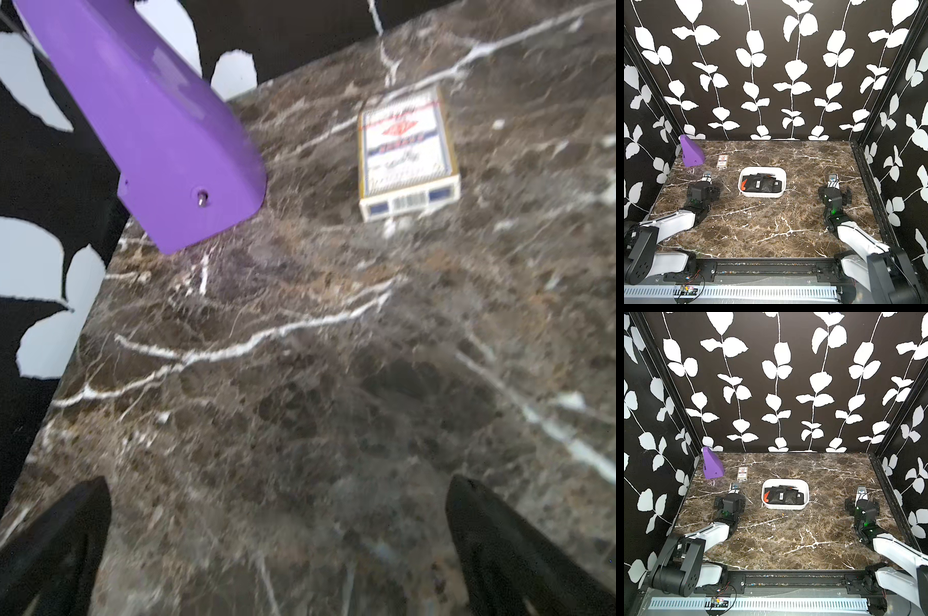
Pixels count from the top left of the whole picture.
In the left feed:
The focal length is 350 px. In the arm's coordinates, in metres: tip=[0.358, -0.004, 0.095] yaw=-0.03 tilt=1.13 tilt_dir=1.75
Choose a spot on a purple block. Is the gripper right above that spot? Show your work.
Purple block: at (159, 134)
Going straight down, the gripper lands at: (354, 521)
Gap right in the picture ~ -0.080 m
Gap up in the picture ~ 0.199 m
Picture right, in the arm's axes = (cos(yaw), sin(yaw)) = (cos(-0.03), sin(-0.03)) = (1.000, -0.030)
Picture up, in the arm's axes = (-sin(yaw), cos(yaw)) = (0.030, 1.000)
Move = gap right * picture right + gap up * picture up = -0.080 * (1.000, -0.030) + 0.199 * (0.030, 1.000) = (-0.074, 0.201) m
New position = tip + move = (0.358, -0.004) + (-0.074, 0.201) = (0.284, 0.197) m
Distance to move = sqrt((-0.074)**2 + 0.201**2) = 0.214 m
Lined up (within 0.02 m)? 0.214 >= 0.02, so no
